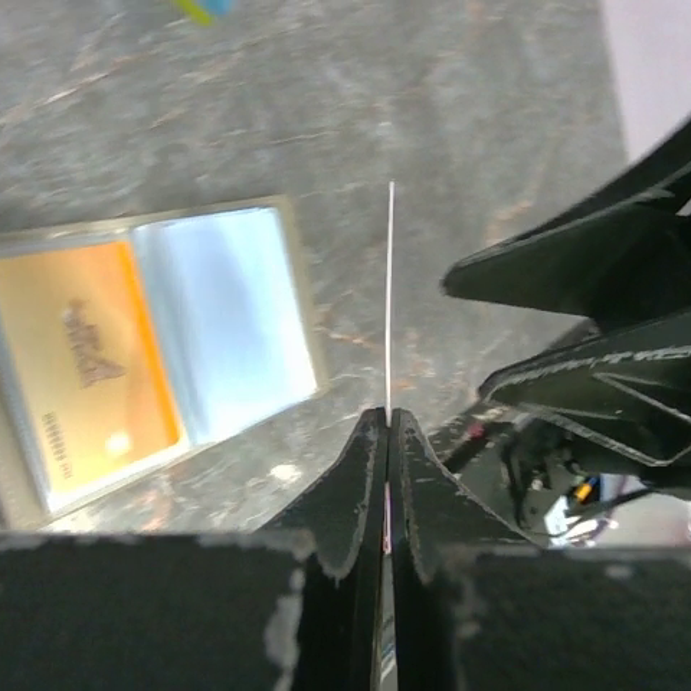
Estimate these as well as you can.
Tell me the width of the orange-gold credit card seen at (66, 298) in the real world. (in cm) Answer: ~5.1 centimetres
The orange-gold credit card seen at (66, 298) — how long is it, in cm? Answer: ~8.5 centimetres
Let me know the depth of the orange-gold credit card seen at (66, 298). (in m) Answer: ~0.229 metres
